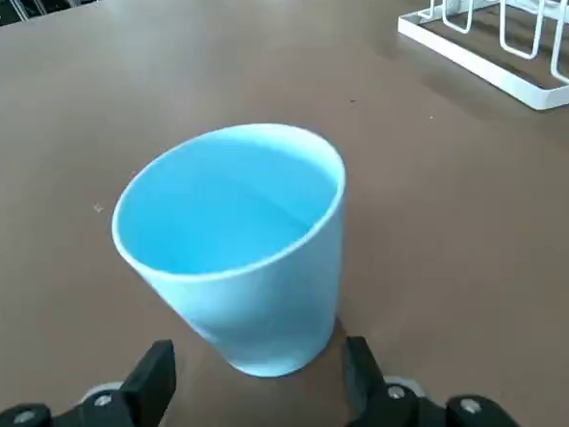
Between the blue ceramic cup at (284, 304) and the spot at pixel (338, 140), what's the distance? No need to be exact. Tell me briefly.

Approximately 19 centimetres.

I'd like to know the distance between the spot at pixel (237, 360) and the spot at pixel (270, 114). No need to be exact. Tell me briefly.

23 centimetres

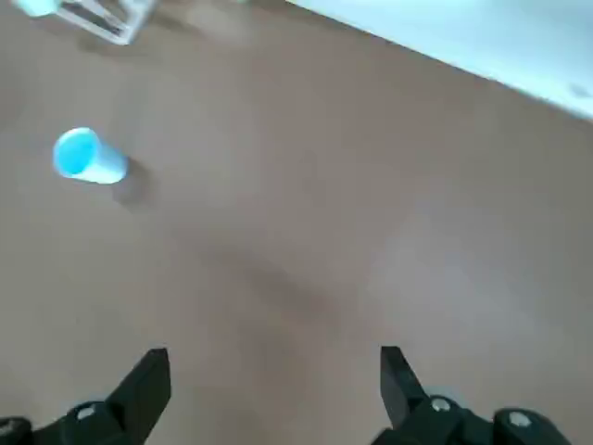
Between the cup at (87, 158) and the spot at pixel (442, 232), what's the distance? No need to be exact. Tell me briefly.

Approximately 56 centimetres.

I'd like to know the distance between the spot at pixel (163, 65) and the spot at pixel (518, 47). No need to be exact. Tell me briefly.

57 centimetres

